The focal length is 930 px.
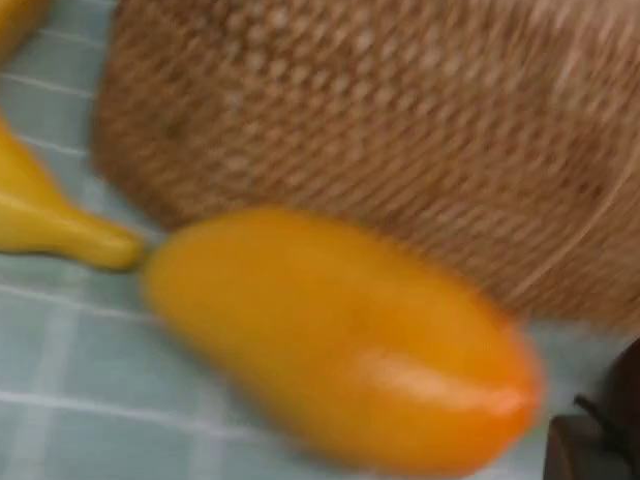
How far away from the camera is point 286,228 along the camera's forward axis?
10.62 inches

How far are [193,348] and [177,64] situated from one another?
88 mm

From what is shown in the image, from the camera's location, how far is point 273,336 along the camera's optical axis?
0.833ft

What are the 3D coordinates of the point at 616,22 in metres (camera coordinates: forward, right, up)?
(0.277, 0.088, 0.065)

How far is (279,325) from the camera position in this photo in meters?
0.253

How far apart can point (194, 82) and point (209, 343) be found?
0.080m

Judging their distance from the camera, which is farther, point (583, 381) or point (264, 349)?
point (583, 381)

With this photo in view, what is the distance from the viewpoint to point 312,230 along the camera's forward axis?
10.65 inches

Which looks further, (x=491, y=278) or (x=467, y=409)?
(x=491, y=278)

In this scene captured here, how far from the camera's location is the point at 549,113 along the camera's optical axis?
0.286 meters

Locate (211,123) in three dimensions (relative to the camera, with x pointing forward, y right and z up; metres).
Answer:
(0.285, -0.033, 0.036)

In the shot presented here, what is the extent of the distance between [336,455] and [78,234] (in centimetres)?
11.1

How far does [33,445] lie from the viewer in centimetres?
25.4

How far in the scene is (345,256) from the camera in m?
0.263

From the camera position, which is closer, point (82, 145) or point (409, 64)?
point (409, 64)

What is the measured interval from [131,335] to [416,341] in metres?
0.099

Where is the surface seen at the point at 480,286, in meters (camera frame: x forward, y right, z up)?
(0.329, 0.057, -0.016)

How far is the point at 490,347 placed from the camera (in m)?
0.256

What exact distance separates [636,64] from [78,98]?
0.222 metres

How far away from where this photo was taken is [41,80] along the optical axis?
1.278 feet

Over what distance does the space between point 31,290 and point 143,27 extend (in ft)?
0.299
